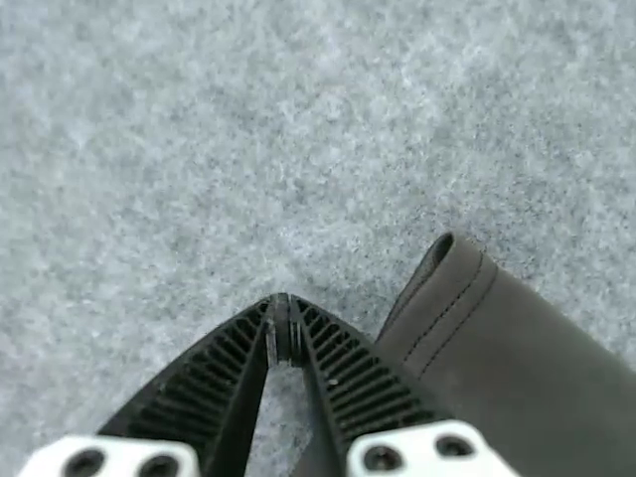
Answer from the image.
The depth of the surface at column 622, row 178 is 16.0 centimeters.
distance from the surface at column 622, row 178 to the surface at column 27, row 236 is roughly 19.3 centimeters
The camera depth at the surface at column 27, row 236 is 12.7 centimeters.
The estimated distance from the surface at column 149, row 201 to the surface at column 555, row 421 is 14.1 centimeters.
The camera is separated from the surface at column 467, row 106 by 14.7 centimeters.
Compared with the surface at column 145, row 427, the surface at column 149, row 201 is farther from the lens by 5.2 centimeters.
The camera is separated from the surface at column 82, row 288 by 13.0 centimeters.
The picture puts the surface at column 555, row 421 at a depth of 14.1 centimeters.
